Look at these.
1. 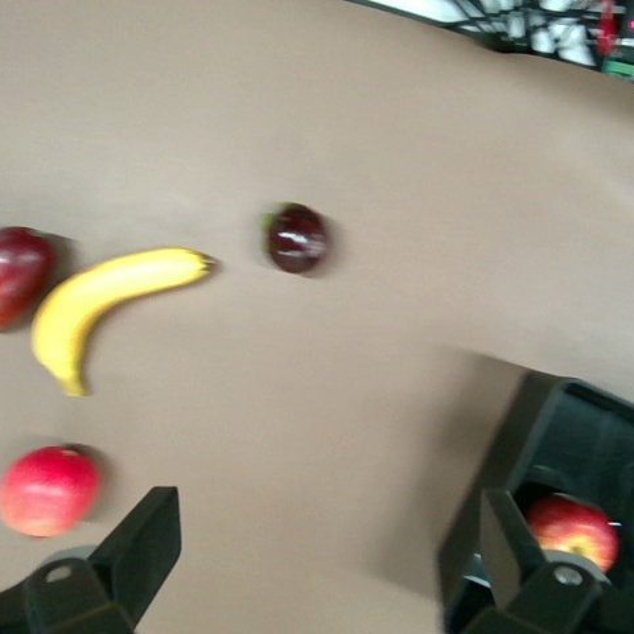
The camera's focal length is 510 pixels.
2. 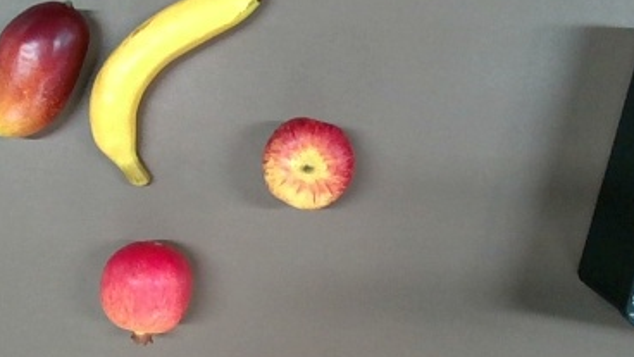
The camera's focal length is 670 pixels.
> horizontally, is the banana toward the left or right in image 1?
Left
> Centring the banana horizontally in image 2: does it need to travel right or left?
Right
